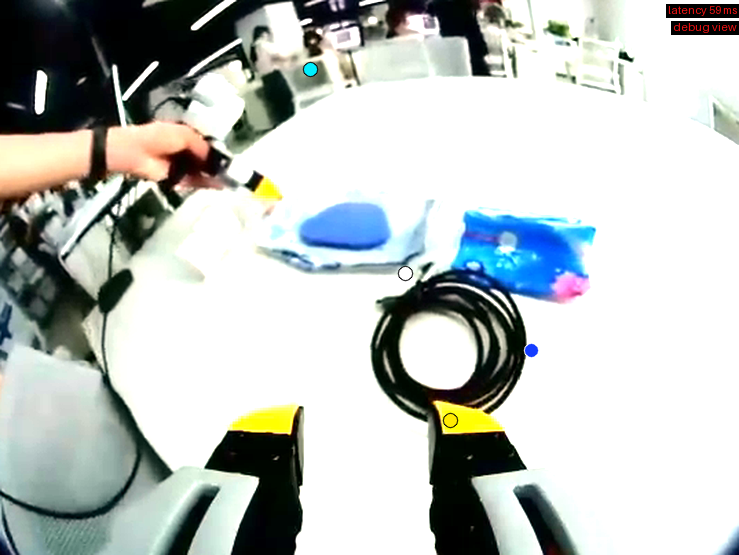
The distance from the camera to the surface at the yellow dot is 3.5 inches.
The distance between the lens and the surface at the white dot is 10.4 inches.
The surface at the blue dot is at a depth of 7.2 inches.
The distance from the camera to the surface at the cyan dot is 81.9 inches.
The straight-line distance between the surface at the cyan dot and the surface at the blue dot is 108.7 inches.
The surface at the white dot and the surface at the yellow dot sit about 7.2 inches from each other.
